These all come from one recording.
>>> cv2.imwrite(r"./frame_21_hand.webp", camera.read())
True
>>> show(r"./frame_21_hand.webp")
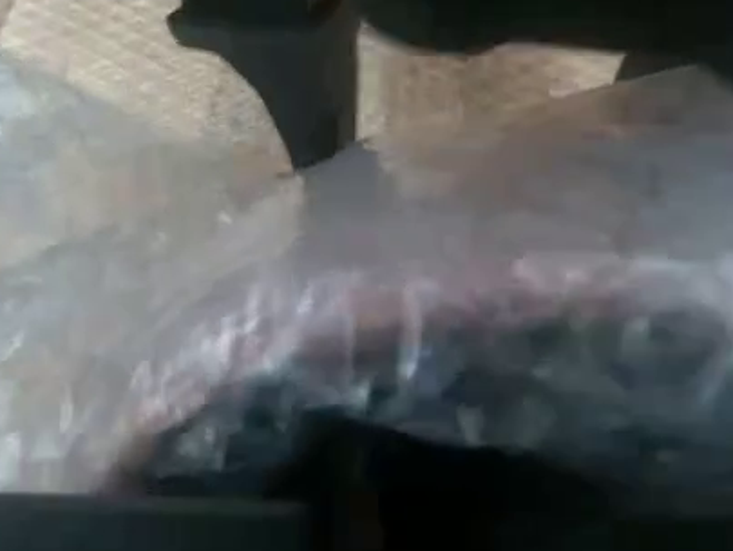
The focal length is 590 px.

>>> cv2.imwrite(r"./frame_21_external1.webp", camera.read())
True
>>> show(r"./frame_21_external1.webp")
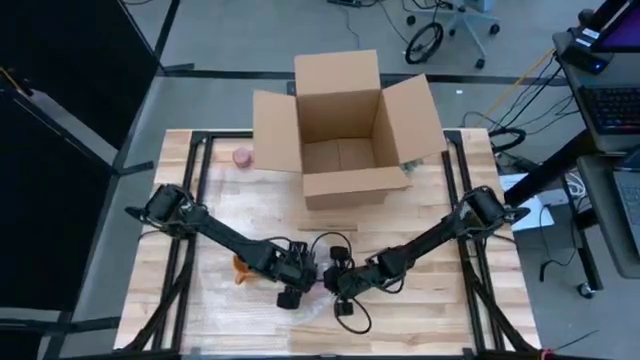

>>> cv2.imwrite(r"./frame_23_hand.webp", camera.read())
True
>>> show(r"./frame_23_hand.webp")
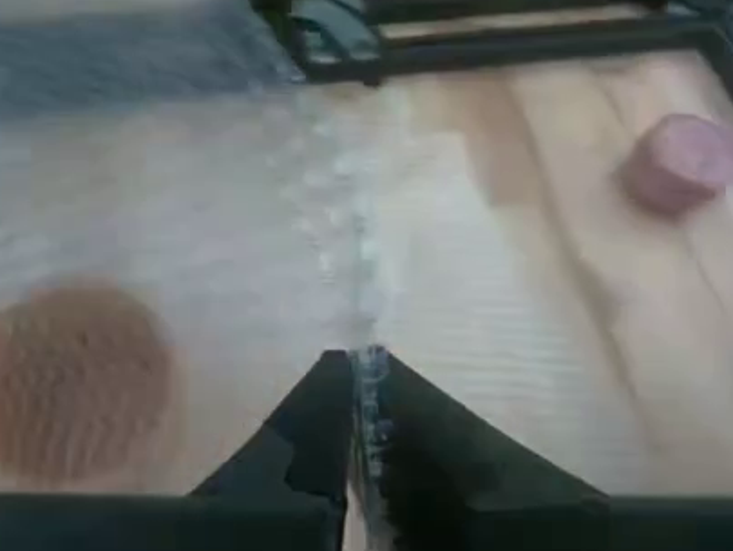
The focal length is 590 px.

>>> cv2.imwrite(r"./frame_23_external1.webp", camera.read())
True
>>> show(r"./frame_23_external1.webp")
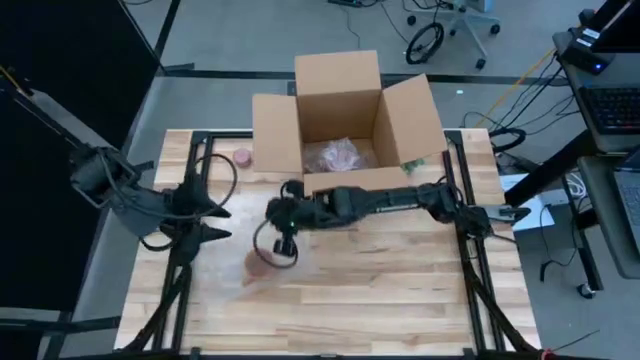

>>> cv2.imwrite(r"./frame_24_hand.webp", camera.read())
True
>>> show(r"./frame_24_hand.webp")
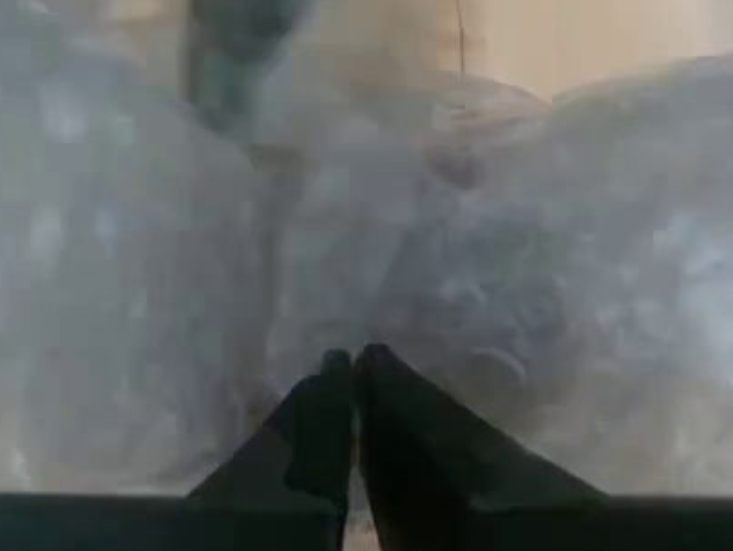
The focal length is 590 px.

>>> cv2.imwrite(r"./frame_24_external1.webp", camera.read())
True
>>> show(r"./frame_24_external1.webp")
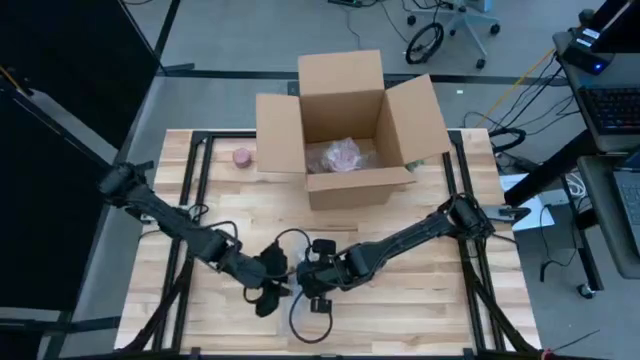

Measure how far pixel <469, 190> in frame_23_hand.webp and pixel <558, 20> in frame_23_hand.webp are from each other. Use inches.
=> About 7.9 inches
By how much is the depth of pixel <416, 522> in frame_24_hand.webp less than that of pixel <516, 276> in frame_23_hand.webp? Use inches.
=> 12.7 inches
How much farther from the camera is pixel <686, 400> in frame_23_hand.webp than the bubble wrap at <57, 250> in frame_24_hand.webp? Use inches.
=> 7.0 inches
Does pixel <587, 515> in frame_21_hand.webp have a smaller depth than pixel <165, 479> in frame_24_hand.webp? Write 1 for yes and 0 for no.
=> 1
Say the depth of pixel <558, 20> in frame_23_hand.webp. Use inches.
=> About 20.1 inches
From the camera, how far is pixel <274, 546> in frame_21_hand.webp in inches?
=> About 1.3 inches
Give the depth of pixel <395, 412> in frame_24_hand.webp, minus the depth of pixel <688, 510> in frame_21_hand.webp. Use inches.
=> 1.7 inches
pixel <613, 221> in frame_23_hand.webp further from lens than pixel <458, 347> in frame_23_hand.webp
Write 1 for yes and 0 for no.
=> 1
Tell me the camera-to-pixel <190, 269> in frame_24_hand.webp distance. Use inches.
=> About 7.5 inches
